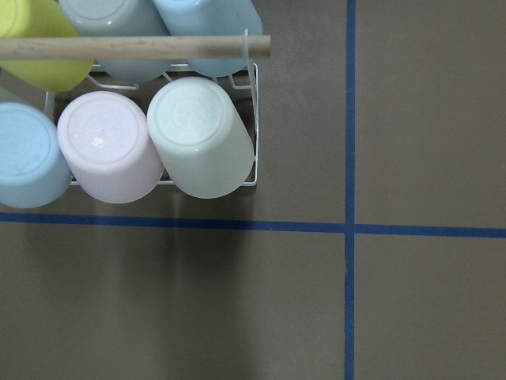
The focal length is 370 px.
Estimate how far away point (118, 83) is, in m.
0.40
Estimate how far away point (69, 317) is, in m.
0.37
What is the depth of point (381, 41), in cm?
40.6
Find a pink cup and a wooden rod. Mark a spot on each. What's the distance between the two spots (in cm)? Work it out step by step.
Pink cup: pixel (106, 144), depth ~ 23.4 cm
Wooden rod: pixel (209, 47), depth ~ 22.4 cm
Difference in the image plane ~ 8.9 cm
Depth difference = 23.4 - 22.4 = 1.0 cm
Total distance = sqrt(difference in the image plane**2 + depth difference**2) = sqrt(8.9**2 + 1.0**2) = 9.0 cm
